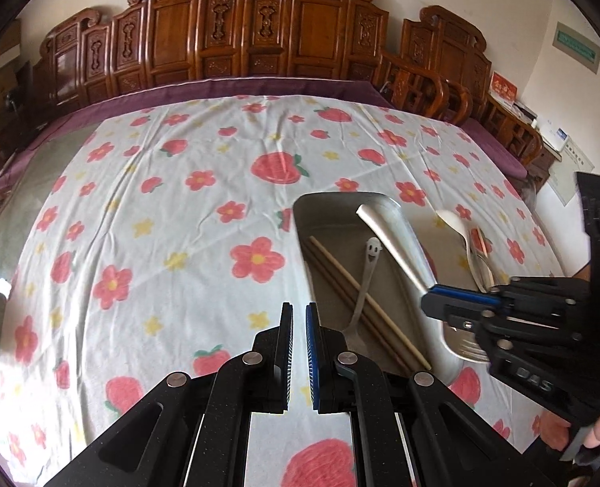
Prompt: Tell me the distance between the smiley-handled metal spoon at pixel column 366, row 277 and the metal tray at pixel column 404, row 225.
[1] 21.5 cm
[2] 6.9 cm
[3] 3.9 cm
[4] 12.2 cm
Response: 2

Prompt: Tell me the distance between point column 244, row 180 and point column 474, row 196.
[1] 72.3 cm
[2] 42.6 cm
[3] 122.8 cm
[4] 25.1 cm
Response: 2

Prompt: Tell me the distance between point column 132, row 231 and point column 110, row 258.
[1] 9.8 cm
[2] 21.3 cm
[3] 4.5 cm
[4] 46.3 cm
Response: 3

